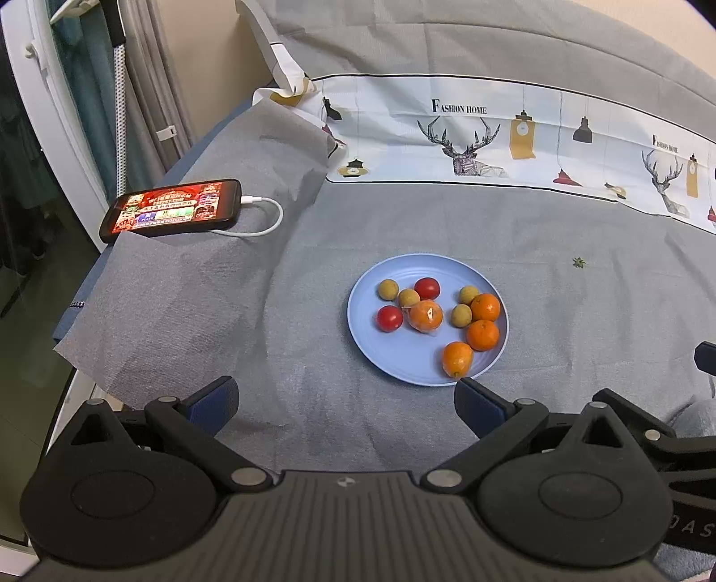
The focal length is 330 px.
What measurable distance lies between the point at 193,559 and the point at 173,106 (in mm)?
1092

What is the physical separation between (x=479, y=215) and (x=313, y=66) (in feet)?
1.494

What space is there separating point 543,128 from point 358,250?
0.543m

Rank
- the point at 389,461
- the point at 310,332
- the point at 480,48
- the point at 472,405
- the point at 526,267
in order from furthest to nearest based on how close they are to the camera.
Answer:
the point at 480,48
the point at 526,267
the point at 310,332
the point at 389,461
the point at 472,405

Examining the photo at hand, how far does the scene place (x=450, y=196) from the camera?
0.574 meters

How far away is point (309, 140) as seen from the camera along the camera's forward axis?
0.476 metres

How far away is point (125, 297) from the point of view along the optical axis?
227 mm

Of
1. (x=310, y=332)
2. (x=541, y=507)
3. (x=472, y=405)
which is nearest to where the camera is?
(x=541, y=507)

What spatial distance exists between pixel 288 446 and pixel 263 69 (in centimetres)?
92.9

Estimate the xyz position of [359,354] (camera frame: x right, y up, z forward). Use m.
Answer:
(0.013, -0.063, 0.378)

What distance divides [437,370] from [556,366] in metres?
0.156

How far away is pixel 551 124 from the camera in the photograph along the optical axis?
0.577 m

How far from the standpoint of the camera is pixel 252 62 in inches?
29.00

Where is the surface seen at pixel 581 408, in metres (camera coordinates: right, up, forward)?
(0.275, -0.129, 0.307)

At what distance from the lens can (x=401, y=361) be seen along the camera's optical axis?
0.372 meters

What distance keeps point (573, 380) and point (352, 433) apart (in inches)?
10.79

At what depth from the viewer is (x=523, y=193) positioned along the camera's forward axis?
573 mm

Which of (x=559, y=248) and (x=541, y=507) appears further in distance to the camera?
(x=559, y=248)

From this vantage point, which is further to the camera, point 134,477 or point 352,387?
point 352,387

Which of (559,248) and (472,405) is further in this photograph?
(559,248)

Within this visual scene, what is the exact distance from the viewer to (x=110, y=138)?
25.34 inches

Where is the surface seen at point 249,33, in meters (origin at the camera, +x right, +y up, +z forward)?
(-0.271, 0.726, 0.663)

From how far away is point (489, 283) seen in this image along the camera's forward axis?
1.348 feet
